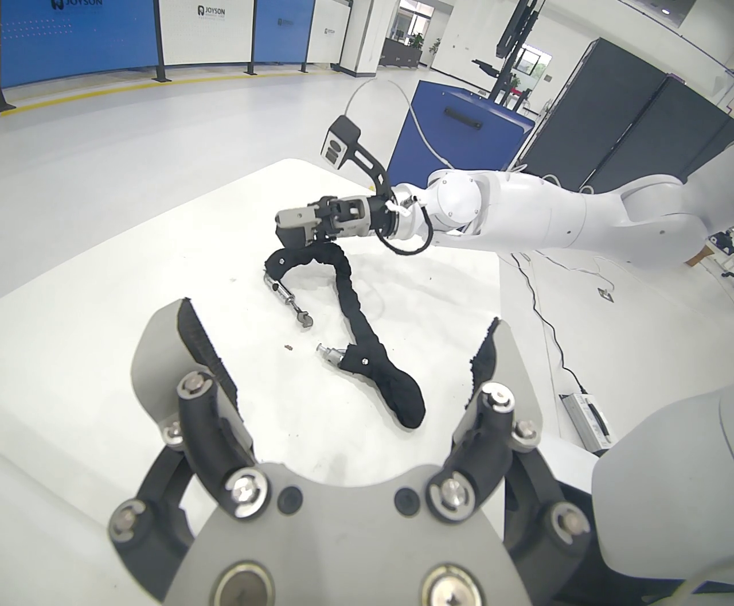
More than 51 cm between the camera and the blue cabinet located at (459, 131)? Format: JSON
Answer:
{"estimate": true}
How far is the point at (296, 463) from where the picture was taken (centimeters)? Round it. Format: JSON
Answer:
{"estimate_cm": 26}
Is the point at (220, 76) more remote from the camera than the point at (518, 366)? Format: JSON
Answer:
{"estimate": true}
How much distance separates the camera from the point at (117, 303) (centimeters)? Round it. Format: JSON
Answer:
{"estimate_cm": 31}
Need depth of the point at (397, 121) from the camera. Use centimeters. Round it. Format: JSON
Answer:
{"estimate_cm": 359}
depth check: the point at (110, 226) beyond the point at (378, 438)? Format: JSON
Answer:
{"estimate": true}
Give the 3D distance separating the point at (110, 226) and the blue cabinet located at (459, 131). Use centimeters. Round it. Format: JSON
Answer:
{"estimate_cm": 152}
